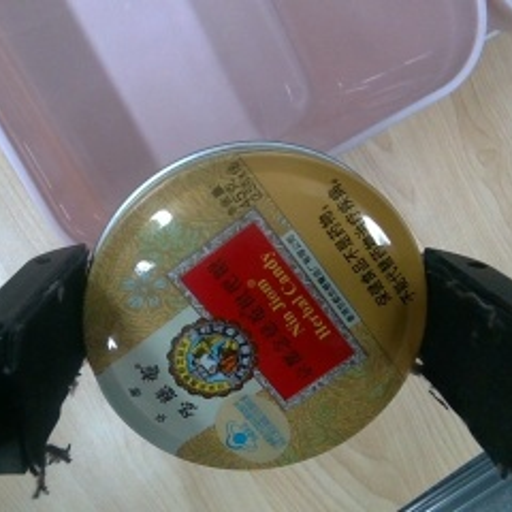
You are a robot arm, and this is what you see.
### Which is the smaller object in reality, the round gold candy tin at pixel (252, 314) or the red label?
red label

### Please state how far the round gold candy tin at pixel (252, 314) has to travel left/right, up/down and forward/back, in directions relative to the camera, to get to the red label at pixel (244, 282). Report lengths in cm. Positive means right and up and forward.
(-0.2, 0.6, -0.1)

